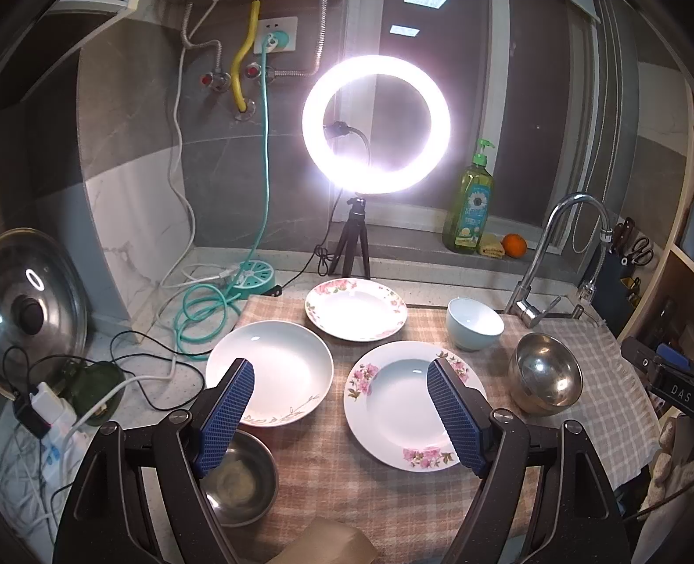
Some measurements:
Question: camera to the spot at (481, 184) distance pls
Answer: 52.6 cm

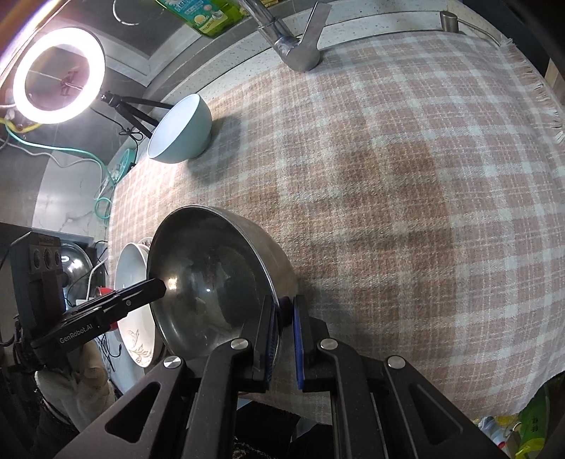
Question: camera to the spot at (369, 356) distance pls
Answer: 15.1 cm

